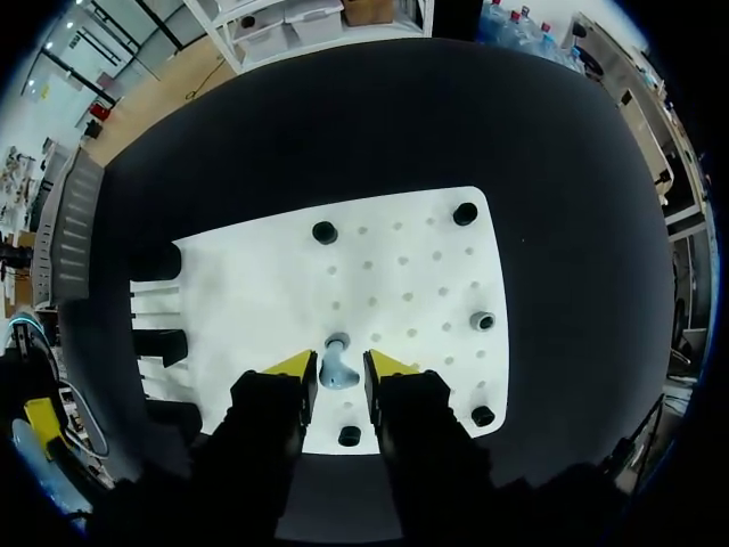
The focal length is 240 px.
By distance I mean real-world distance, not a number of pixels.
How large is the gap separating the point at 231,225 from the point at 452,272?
148 millimetres

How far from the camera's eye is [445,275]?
0.414ft

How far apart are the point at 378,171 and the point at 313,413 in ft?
0.51

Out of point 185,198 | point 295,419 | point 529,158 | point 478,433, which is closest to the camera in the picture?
point 295,419

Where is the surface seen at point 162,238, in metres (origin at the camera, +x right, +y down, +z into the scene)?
(-0.167, -0.024, 0.166)

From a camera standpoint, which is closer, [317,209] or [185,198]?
[317,209]

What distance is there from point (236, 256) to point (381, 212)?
0.10 m

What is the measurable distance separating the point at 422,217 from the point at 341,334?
0.08m

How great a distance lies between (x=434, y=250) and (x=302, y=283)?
77 millimetres

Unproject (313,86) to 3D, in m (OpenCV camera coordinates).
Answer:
(-0.031, -0.156, 0.165)

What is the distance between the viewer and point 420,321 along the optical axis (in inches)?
4.92

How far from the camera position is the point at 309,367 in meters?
0.09

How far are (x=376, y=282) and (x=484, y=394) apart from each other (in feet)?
0.32

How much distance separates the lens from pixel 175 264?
5.54 inches

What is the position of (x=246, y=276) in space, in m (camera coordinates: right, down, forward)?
(-0.065, 0.006, 0.142)

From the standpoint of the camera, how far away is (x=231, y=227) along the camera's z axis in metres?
0.15

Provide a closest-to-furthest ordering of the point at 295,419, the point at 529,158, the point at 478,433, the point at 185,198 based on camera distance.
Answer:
the point at 295,419 → the point at 478,433 → the point at 529,158 → the point at 185,198

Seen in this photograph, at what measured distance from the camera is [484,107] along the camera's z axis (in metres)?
0.14

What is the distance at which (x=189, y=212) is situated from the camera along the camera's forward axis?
164 mm

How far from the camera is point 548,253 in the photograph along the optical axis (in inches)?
4.84

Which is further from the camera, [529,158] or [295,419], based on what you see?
[529,158]

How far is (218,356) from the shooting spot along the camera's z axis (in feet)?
0.45

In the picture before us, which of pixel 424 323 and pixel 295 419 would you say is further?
pixel 424 323
